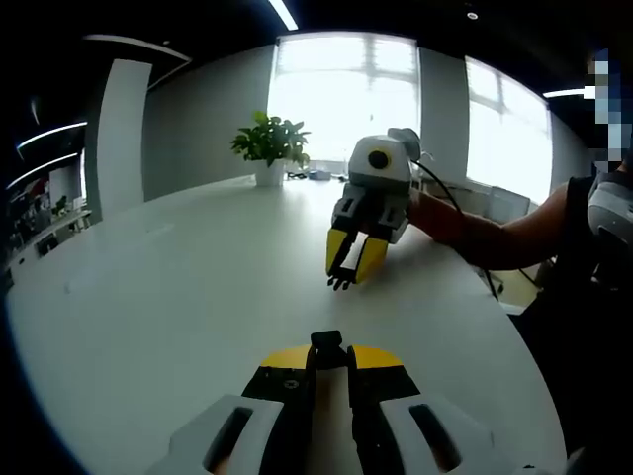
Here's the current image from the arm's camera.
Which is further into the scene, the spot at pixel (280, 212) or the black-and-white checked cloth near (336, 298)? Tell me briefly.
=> I don't see a black-and-white checked cloth.
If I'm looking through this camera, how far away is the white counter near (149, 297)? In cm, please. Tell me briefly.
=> In camera coordinates, the white counter near (149, 297) has a depth of 15.9 centimetres.
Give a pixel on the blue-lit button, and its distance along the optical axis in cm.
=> The camera can't see the blue-lit button from here.
